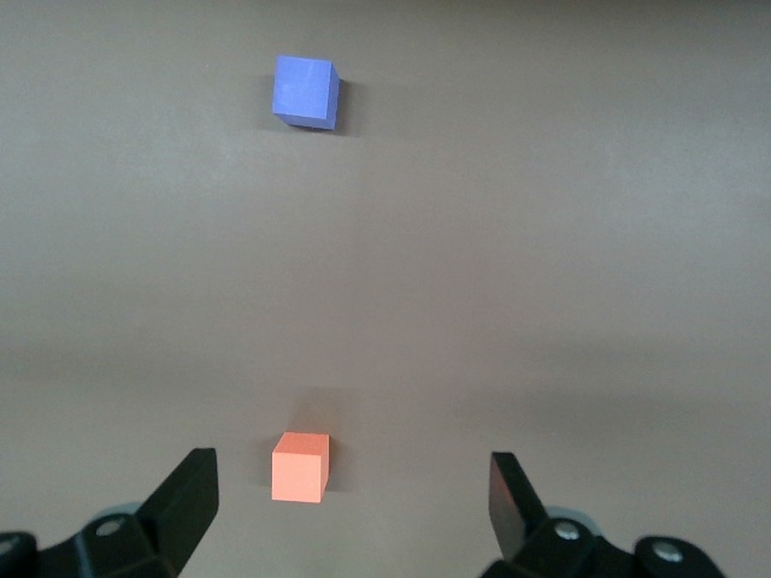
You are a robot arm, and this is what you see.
In gripper coordinates, the vertical delta from the gripper's pointing axis to the blue block at pixel (306,87) is 23.9 cm up.
The gap from the gripper tips to the orange block at pixel (301,454) is around 43.5 cm.
Projected onto the approach axis, the distance from the fingertips to the blue block at pixel (306,87) comes to 37.0 cm.
To center on the blue block at pixel (306,87), the arm must translate left.
